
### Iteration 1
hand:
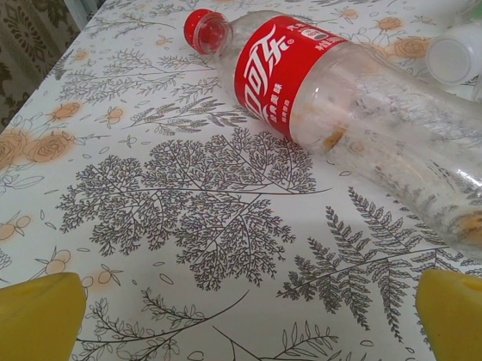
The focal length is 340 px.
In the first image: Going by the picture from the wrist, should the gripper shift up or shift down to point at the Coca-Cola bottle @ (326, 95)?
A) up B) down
A

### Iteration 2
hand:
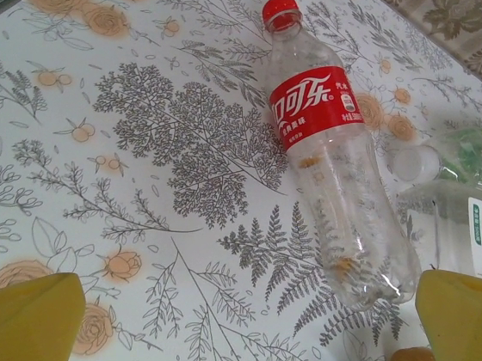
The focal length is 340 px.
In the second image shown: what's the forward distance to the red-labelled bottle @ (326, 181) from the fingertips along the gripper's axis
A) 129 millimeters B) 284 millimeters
A

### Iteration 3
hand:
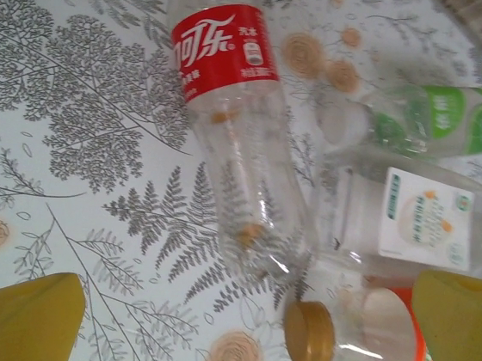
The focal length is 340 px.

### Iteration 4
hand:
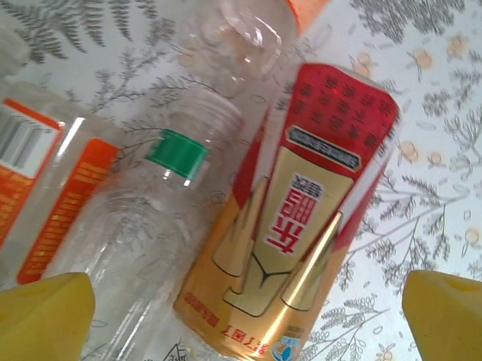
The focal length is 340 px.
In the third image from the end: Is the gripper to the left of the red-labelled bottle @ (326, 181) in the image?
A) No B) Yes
B

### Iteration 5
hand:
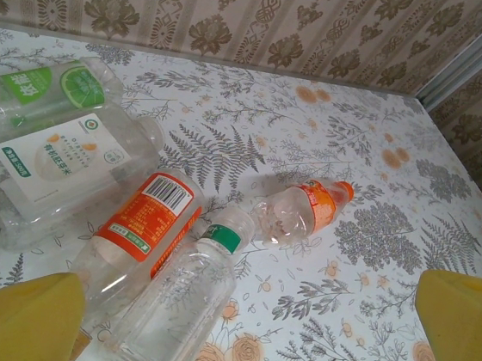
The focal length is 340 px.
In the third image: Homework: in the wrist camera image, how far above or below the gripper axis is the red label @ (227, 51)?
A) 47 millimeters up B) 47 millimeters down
A

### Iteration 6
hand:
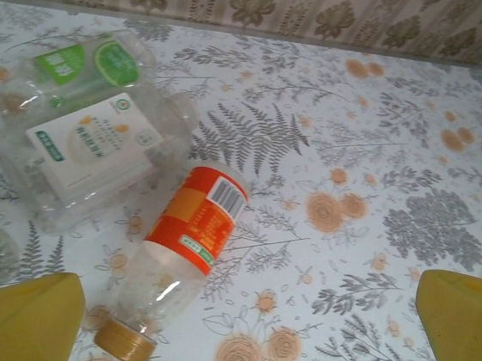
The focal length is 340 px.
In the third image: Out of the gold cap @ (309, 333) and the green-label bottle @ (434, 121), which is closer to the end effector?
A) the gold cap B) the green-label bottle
A
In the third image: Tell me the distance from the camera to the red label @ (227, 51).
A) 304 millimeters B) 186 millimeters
B
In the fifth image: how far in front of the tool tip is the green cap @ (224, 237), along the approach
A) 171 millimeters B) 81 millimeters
A
